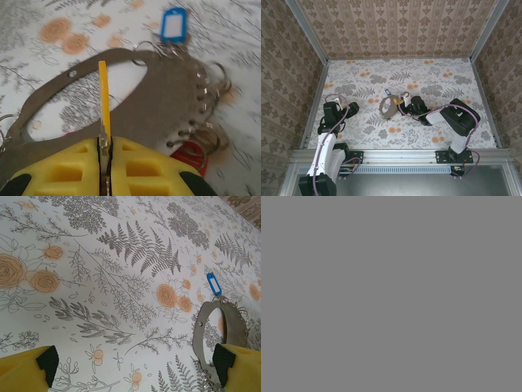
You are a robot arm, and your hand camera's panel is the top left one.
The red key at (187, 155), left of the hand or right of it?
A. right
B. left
A
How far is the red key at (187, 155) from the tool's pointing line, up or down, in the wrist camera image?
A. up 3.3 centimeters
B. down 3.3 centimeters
B
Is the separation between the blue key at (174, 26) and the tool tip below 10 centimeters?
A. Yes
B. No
B
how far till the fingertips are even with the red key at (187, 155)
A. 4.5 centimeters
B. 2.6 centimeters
B
